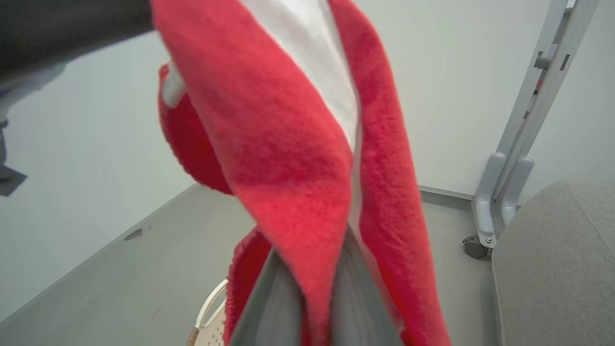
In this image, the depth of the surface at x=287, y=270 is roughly 6.4 cm.
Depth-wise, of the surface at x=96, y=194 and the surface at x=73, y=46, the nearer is the surface at x=73, y=46.
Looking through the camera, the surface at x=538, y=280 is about 32.3 cm away.
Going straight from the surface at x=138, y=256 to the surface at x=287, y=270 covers 84.7 cm.
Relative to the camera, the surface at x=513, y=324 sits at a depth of 35.1 cm.
